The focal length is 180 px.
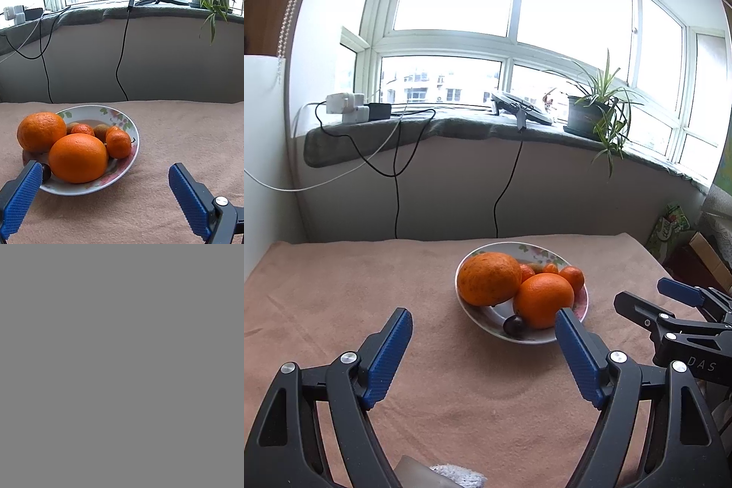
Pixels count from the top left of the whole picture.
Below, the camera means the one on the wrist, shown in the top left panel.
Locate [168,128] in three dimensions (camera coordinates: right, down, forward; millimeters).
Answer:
(83, 12, 307)

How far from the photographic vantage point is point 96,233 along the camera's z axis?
17.2 centimetres

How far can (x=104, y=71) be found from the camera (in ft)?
1.57

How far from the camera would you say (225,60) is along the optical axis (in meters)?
0.43

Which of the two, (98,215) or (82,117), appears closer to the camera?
(98,215)

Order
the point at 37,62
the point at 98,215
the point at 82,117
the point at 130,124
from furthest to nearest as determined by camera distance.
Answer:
the point at 37,62
the point at 82,117
the point at 130,124
the point at 98,215

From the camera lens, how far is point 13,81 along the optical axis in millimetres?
526

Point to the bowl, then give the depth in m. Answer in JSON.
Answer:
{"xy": [128, 164], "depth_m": 0.216}

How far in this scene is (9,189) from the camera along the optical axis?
73 millimetres

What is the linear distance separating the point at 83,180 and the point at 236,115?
32.5 cm

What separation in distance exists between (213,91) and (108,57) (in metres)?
0.33

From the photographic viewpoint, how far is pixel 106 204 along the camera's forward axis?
205 mm

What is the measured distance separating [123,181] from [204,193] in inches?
6.42

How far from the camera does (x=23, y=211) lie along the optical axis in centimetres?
7.3

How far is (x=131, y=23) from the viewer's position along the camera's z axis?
39.9 cm

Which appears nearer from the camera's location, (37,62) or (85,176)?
(85,176)

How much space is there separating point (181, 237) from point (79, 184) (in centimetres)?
14.0

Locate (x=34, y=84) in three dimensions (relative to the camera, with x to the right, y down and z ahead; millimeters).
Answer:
(-284, -124, 520)
